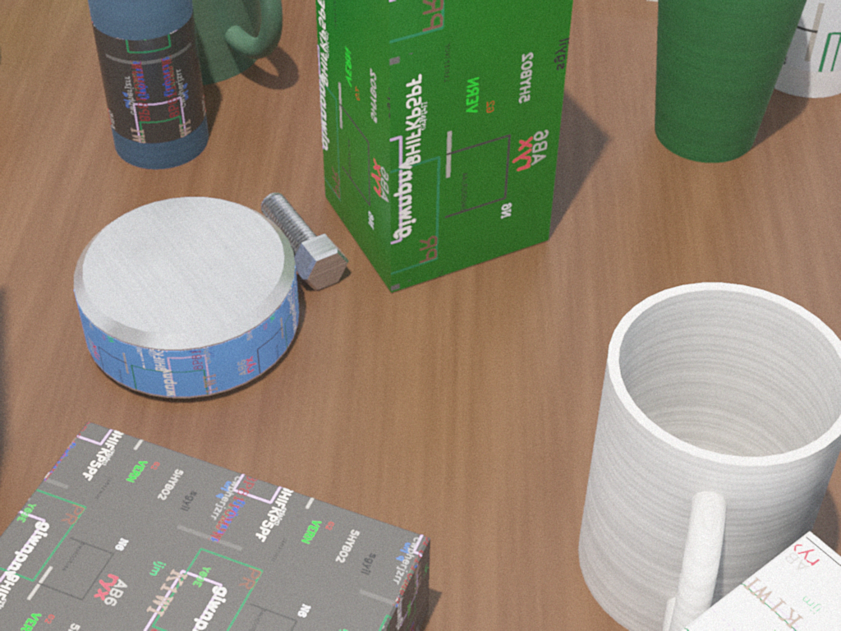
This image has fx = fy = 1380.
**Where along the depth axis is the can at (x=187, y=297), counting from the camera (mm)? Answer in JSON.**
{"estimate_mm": 519}

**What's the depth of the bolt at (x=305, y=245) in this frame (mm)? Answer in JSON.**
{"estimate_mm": 564}

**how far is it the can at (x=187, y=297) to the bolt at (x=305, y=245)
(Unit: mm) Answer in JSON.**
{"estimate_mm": 64}

